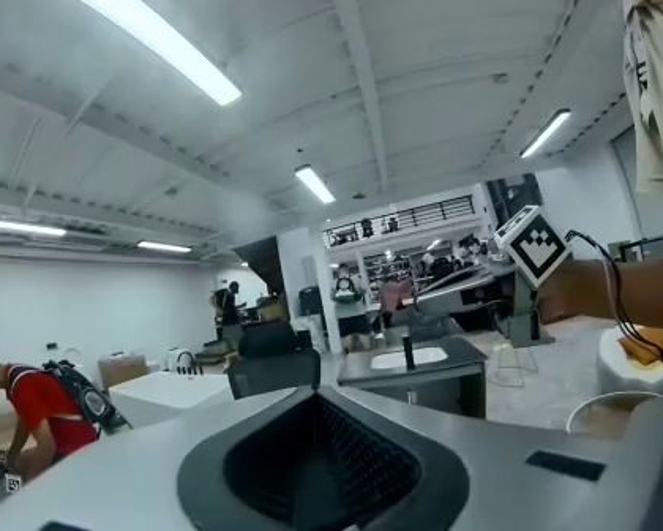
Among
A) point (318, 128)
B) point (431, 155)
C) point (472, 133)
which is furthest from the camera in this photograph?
point (431, 155)

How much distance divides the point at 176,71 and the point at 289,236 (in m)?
4.313

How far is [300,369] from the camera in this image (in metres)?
1.260

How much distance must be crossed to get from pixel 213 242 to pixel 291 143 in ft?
11.250

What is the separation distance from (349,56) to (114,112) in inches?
77.69

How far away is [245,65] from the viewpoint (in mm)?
1385

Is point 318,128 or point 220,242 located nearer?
point 318,128

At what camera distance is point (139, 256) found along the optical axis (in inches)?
162.25

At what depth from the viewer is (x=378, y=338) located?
13.909ft

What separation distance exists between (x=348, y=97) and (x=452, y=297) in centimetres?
234.3

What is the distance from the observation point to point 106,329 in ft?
10.944

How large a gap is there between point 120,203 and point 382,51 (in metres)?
3.685

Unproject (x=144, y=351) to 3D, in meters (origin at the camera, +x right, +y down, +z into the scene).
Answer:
(-3.924, 1.843, 4.009)

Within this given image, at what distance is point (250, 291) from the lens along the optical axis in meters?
6.520

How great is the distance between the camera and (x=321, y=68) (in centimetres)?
158.6

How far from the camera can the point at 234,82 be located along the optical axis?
1.224m

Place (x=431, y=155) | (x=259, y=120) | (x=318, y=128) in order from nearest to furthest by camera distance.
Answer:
1. (x=259, y=120)
2. (x=318, y=128)
3. (x=431, y=155)

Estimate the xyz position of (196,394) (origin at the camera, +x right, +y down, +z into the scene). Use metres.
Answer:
(-1.127, 1.101, 1.685)

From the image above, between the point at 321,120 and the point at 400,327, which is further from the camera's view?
the point at 400,327

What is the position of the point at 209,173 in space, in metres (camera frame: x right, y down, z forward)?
(-1.446, -1.115, 2.521)

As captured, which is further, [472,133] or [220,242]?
[220,242]

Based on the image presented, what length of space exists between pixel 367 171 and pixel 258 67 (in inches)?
97.34

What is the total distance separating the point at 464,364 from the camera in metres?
1.112
